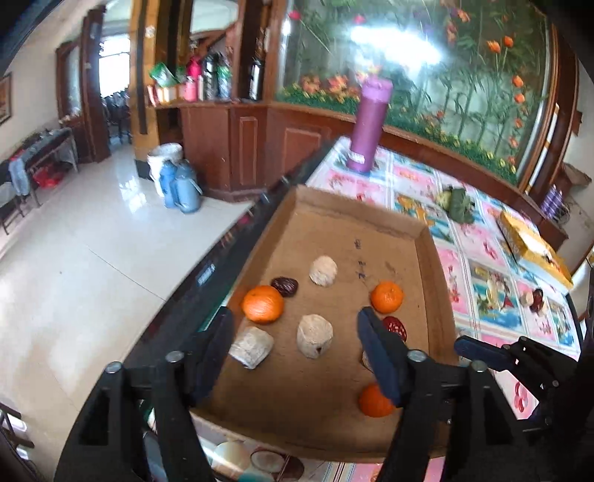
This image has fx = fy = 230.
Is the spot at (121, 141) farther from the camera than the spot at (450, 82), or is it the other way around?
That's the spot at (121, 141).
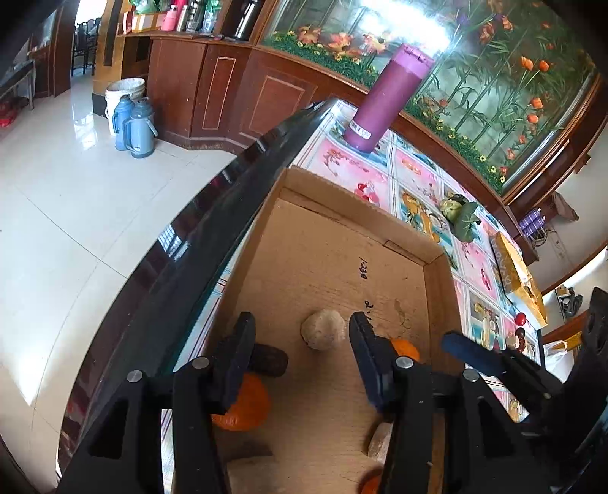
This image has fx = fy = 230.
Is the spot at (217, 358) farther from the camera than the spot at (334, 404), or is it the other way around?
That's the spot at (334, 404).
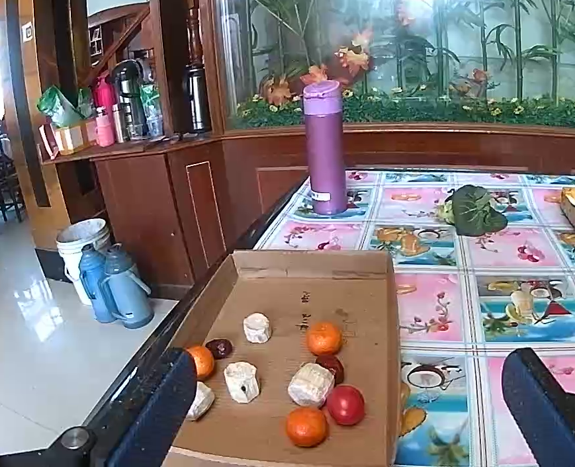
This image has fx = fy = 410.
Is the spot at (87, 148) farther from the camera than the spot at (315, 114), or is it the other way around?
That's the spot at (87, 148).
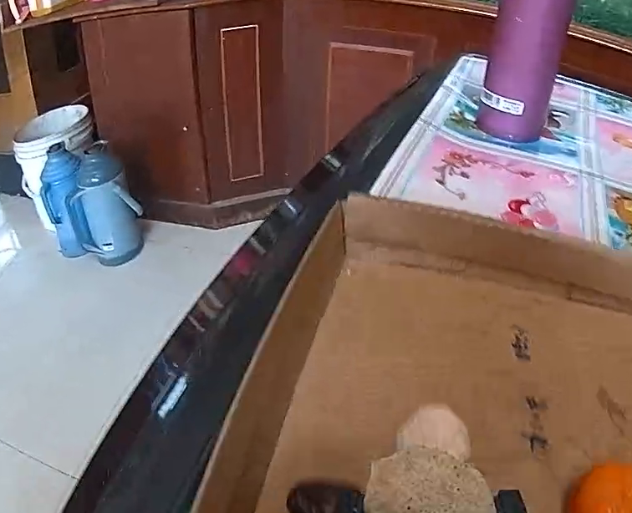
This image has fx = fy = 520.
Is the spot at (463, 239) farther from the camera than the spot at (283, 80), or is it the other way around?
That's the spot at (283, 80).
